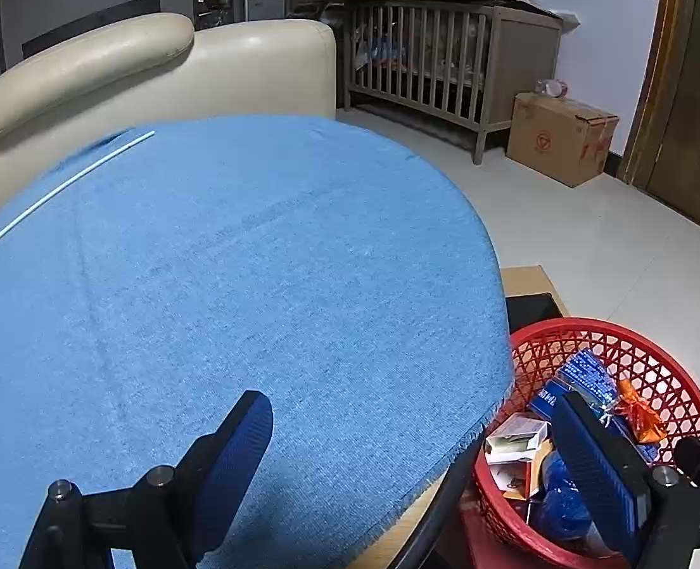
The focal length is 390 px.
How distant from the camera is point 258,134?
597 mm

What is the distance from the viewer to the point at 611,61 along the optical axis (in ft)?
5.037

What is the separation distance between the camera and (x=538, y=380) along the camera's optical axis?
1.148ft

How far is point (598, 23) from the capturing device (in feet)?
4.833

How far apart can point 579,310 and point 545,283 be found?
27.68 inches

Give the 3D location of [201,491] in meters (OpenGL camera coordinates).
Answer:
(-0.033, -0.043, -0.070)

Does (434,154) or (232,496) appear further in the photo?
(434,154)

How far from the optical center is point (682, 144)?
4.678 ft

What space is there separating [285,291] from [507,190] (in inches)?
65.21

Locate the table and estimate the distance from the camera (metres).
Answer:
(220, 268), 0.333 metres

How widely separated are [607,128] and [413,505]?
2.208 m

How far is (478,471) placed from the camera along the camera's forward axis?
0.766 feet

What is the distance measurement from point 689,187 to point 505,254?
1.362 meters

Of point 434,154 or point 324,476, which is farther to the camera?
point 434,154

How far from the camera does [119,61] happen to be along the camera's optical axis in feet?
1.876

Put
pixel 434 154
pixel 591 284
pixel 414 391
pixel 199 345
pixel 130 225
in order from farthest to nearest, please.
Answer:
pixel 434 154 → pixel 591 284 → pixel 130 225 → pixel 199 345 → pixel 414 391

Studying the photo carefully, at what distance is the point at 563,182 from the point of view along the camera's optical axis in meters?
1.749

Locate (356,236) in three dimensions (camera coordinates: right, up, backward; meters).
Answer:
(0.006, 0.044, -0.357)
